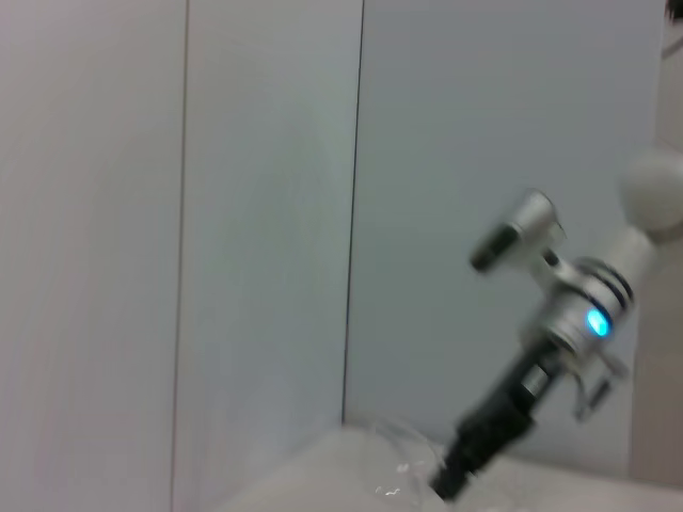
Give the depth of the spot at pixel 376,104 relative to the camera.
Around 92.3cm.

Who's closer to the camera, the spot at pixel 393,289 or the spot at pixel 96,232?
The spot at pixel 96,232.

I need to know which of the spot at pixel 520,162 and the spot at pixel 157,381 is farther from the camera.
The spot at pixel 520,162.

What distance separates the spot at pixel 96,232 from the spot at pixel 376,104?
Around 52.0cm.

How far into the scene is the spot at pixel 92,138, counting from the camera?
Around 49.8cm.

